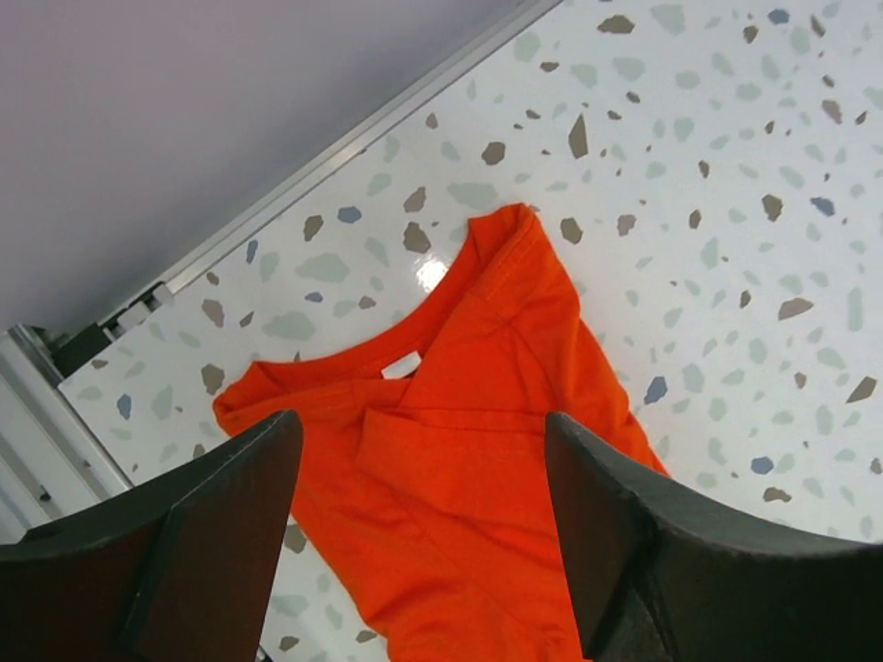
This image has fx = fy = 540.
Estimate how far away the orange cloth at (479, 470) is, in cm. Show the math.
Real span ≈ 21.5 cm
Edges: (334, 567), (615, 380)
Span in the image = √((615 - 334)² + (567 - 380)²) = 338 px
Depth = focal length · real span / span in the image = 540 · 21.5 / 338 = 34.3 cm
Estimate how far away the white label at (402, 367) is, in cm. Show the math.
Real span ≈ 2.5 cm
Edges: (385, 378), (420, 357)
Span in the image = √((420 - 385)² + (378 - 357)²) = 41 px
Depth = focal length · real span / span in the image = 540 · 2.5 / 41 = 32.9 cm
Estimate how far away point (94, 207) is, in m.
0.29
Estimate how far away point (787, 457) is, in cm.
36.5
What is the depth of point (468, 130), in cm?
37.4
